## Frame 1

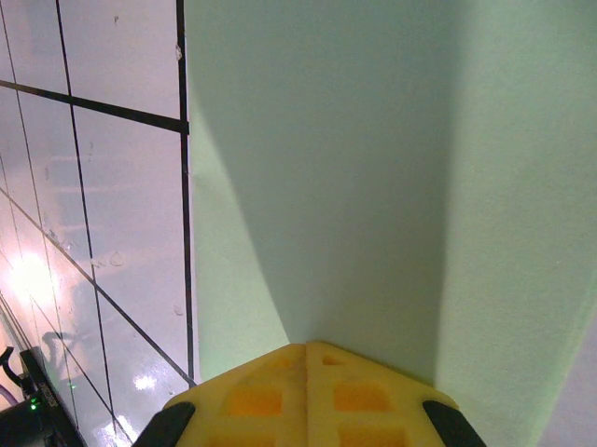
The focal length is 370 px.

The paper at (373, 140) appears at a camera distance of 0.069 m.
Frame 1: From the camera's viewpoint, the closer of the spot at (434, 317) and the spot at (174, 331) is the spot at (434, 317).
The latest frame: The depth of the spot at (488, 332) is 0.062 m.
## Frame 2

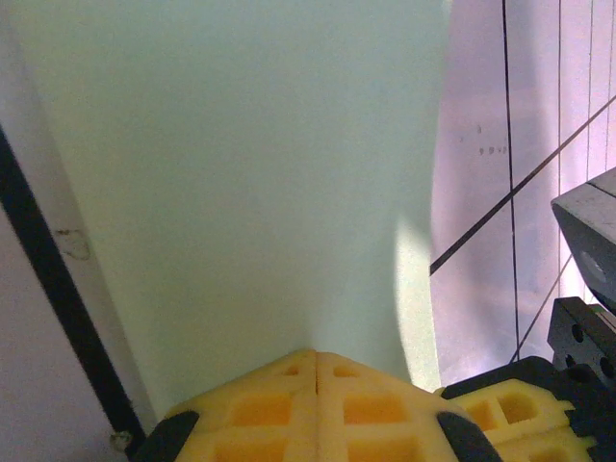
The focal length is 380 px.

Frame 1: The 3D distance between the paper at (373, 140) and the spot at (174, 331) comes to 0.118 m.
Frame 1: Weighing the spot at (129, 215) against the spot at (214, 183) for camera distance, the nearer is the spot at (214, 183).
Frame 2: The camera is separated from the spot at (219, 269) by 0.078 m.
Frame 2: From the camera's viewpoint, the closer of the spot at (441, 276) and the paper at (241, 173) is the paper at (241, 173).
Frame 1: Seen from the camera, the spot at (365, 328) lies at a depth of 0.080 m.
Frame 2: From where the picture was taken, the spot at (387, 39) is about 0.111 m away.
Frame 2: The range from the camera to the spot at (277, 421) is 0.073 m.
